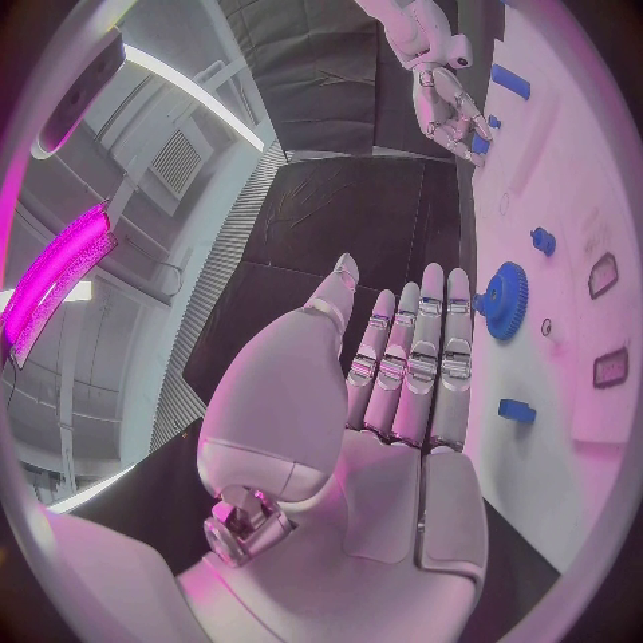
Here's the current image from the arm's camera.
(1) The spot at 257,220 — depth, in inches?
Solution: 45.9in
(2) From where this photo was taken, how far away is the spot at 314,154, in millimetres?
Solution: 1127mm
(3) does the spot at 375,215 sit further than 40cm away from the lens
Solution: yes
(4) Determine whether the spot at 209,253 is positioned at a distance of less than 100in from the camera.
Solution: yes
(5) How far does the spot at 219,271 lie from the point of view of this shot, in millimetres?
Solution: 1227mm
